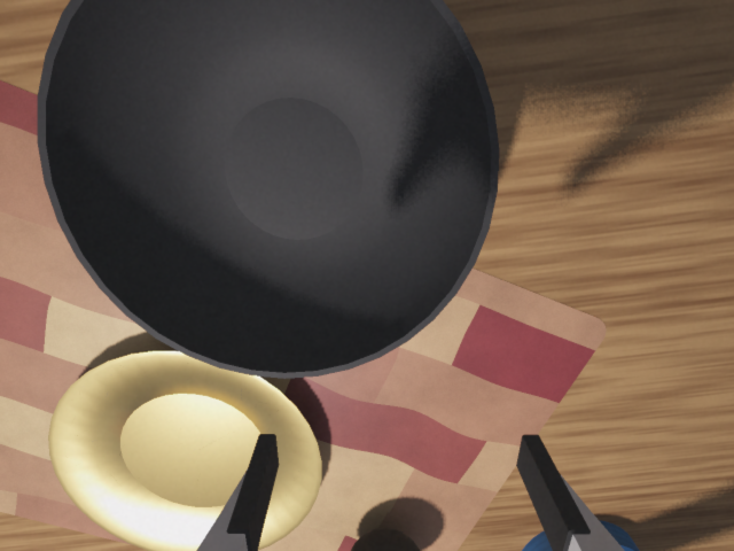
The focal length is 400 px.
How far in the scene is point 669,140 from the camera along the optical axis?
197 mm

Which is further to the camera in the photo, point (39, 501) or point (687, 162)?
point (39, 501)

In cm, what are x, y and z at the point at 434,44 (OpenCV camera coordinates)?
(2.5, -8.6, 14.8)

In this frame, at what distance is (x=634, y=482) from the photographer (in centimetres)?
27.6

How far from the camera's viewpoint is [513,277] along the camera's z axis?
0.728ft

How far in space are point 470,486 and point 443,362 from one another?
0.103 metres

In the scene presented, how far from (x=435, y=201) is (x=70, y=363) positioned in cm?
23.3

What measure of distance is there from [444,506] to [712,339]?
20.2cm

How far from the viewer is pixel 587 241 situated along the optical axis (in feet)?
0.706

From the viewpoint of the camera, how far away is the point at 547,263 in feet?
0.719

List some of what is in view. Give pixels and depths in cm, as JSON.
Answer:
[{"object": "bowl", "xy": [270, 171], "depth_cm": 19.6}, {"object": "plate", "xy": [177, 449], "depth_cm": 25.6}]

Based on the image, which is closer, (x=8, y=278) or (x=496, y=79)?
(x=496, y=79)

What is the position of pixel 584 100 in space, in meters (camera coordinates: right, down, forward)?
(0.104, -0.084, 0.191)

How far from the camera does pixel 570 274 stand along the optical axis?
222mm

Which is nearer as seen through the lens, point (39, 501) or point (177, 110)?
point (177, 110)

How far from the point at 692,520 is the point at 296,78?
1.297 ft

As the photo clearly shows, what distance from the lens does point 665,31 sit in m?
0.181

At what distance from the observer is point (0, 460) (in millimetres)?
263
